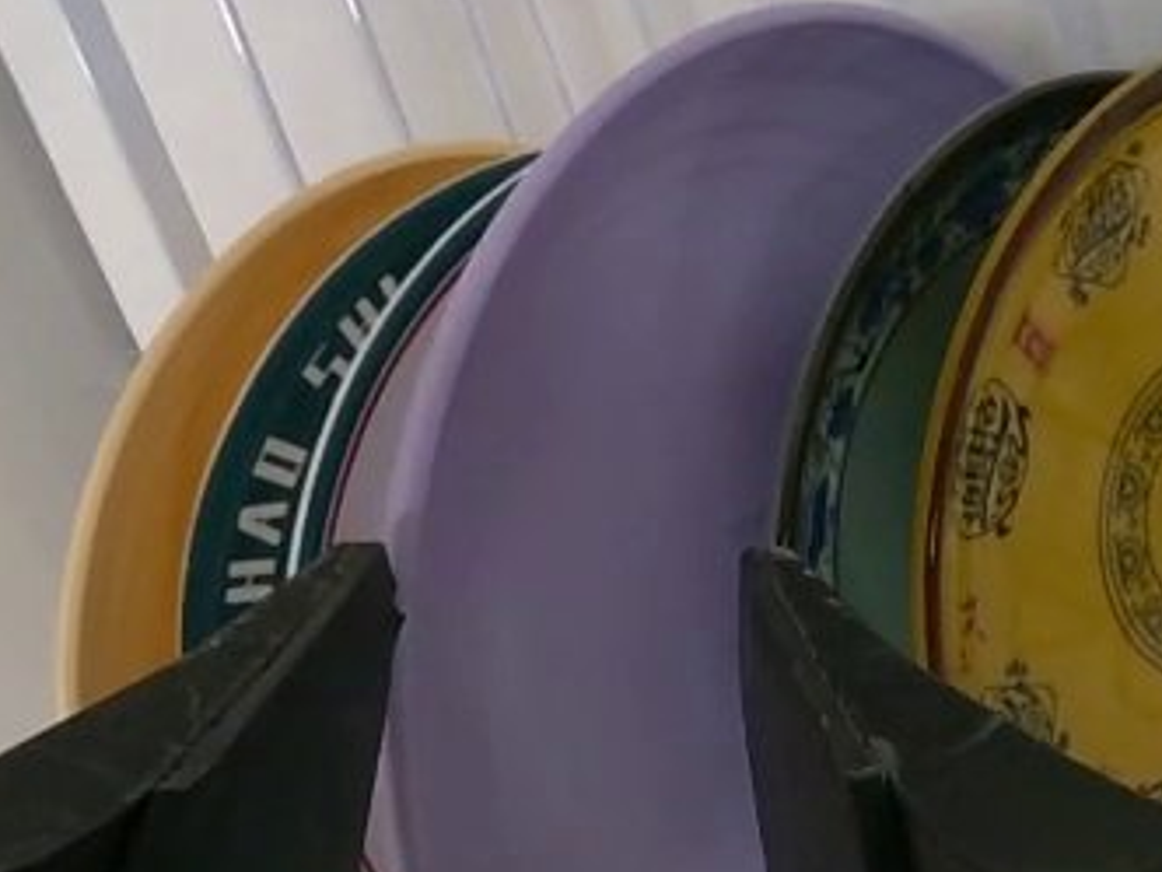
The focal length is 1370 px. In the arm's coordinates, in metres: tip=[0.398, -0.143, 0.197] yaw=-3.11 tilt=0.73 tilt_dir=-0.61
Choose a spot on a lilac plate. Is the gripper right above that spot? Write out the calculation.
Lilac plate: pixel (607, 397)
Spot straight below the gripper: (811, 385)
Offset right in the image ≈ -0.018 m
Offset up in the image ≈ 0.003 m
Image right, in the arm's axes = (cos(yaw), sin(yaw)) = (cos(-3.11), sin(-3.11)) = (-1.000, -0.032)
Image up, in the arm's axes = (-sin(yaw), cos(yaw)) = (0.032, -1.000)
Move = offset right × image right + offset up × image up = -0.018 × (-1.000, -0.032) + 0.003 × (0.032, -1.000) = (0.018, -0.002) m
Goal = tip + move = (0.398, -0.143) + (0.018, -0.002) = (0.416, -0.145) m
Distance to move = √(0.018² + (-0.002)²) = 0.018 m
Lined up (within 0.02 m)? 0.018 < 0.02, so yes
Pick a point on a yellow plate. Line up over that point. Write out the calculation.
Yellow plate: pixel (1142, 562)
Spot straight below the gripper: (811, 385)
Offset right in the image ≈ 0.041 m
Offset up in the image ≈ -0.032 m
Image right, in the arm's axes = (cos(yaw), sin(yaw)) = (cos(-3.11), sin(-3.11)) = (-1.000, -0.032)
Image up, in the arm's axes = (-sin(yaw), cos(yaw)) = (0.032, -1.000)
Move = offset right × image right + offset up × image up = 0.041 × (-1.000, -0.032) + (-0.032) × (0.032, -1.000) = (-0.042, 0.031) m
Goal = tip + move = (0.398, -0.143) + (-0.042, 0.031) = (0.356, -0.112) m
Distance to move = √((-0.042)² + 0.031²) = 0.052 m
Lined up before the move (within 0.02 m)? 0.052 ≥ 0.02, so no
